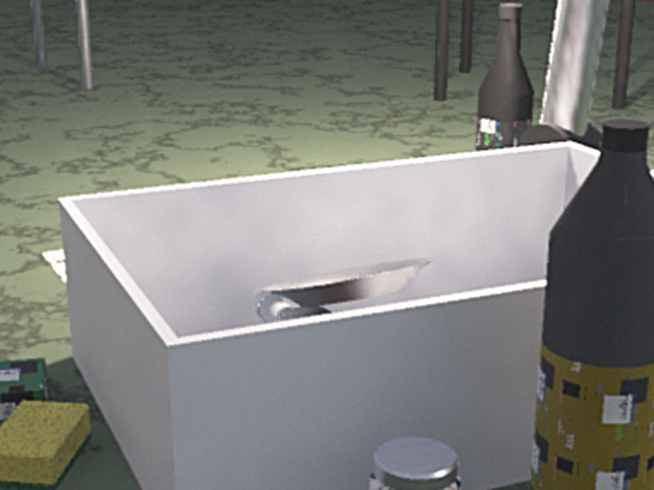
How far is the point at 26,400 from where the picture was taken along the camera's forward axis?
1.006 meters

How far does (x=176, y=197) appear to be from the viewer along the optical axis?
1.131 m

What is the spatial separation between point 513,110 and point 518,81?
39 millimetres

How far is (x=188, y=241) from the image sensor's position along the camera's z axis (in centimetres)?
115.0

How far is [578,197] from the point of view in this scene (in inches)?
29.55

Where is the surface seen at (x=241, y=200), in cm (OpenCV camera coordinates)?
(-8.9, -4.6, 116.0)

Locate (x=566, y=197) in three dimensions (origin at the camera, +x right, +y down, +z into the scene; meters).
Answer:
(0.282, -0.056, 1.322)

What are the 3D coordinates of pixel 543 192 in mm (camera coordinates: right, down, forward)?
(254, -62, 1310)

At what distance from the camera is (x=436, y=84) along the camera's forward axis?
96.80 inches

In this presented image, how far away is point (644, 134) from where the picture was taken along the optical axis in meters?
0.729

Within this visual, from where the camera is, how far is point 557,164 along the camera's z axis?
4.288 feet

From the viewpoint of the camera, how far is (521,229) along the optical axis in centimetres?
131.3

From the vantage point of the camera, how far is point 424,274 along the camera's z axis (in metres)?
1.277

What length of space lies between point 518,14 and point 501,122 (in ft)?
0.470
